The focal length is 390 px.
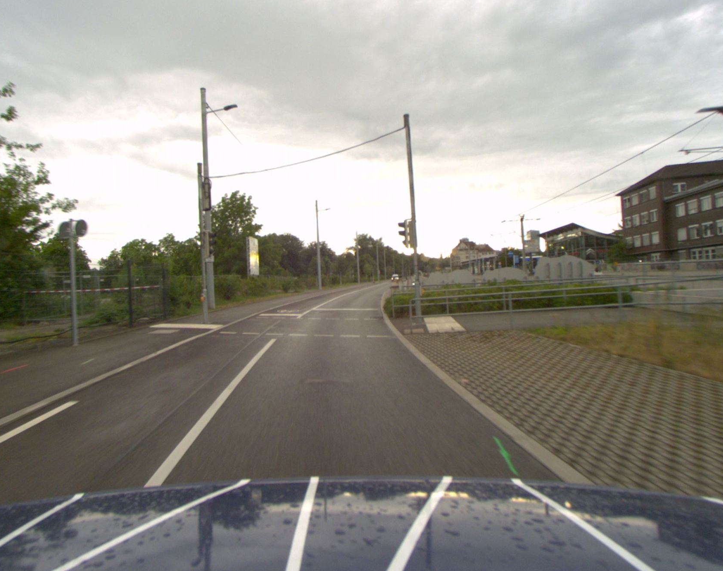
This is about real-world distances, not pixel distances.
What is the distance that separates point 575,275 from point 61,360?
57.5 ft

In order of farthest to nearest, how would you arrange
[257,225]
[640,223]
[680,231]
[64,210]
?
[640,223], [680,231], [257,225], [64,210]

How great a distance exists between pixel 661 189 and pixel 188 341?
82752 mm

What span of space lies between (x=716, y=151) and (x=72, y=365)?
20.8m

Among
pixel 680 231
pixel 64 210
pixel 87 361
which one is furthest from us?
pixel 680 231

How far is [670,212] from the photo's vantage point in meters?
70.6

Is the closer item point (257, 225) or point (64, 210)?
point (64, 210)

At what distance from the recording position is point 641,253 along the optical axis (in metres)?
77.0

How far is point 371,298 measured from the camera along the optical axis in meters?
29.7

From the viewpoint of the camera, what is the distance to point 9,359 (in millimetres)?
7382

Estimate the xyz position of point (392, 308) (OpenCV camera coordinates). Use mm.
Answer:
(1036, 856, 15099)

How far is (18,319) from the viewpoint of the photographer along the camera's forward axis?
1379 cm

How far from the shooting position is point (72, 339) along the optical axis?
828 centimetres

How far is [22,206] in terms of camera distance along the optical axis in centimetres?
1393

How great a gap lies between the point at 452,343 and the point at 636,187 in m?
84.2

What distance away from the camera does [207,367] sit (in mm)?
7181

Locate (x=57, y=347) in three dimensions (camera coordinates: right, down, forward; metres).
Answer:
(-7.28, 1.47, 8.56)

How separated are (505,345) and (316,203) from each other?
40171 millimetres

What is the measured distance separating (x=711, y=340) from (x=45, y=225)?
64.9ft

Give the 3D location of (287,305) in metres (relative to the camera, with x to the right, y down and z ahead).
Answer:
(-4.32, 1.11, 21.74)

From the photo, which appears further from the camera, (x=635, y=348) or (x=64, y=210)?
(x=64, y=210)

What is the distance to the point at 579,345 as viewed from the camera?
8225 millimetres

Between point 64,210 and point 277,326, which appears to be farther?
point 64,210
